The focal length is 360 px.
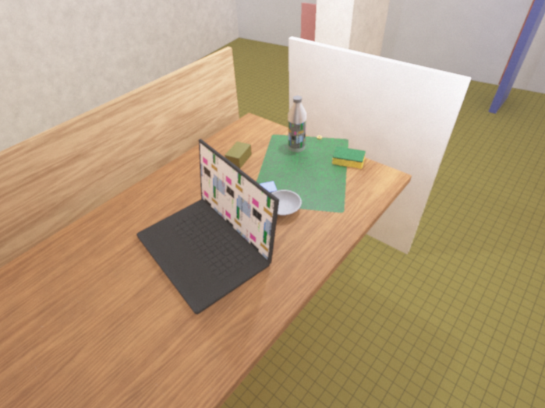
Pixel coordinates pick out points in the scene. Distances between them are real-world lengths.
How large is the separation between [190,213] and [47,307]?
1.455 feet

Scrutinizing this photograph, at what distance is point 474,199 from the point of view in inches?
83.86

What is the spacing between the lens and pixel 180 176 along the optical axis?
4.130 feet

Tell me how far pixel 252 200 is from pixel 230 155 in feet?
1.30

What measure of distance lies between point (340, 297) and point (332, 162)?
714mm

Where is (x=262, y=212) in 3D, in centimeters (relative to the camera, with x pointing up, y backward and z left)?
(-2.2, -89.4, 2.6)

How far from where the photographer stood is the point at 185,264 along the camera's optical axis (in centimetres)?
96.1

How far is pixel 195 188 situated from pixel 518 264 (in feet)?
5.22

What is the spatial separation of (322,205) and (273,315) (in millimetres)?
403

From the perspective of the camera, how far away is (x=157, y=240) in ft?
3.37

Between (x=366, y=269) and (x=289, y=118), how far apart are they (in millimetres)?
905

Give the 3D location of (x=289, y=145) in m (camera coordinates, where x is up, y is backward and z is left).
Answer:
(0.214, -1.335, -0.061)

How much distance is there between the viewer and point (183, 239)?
102.5 centimetres

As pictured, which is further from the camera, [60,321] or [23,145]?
[23,145]

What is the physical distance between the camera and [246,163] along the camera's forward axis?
130.2 centimetres

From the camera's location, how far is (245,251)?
0.99m

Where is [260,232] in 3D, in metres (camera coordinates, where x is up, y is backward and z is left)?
(-0.073, -0.932, 0.031)

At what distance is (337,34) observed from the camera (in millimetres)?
2087

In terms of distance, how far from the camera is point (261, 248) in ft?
3.14
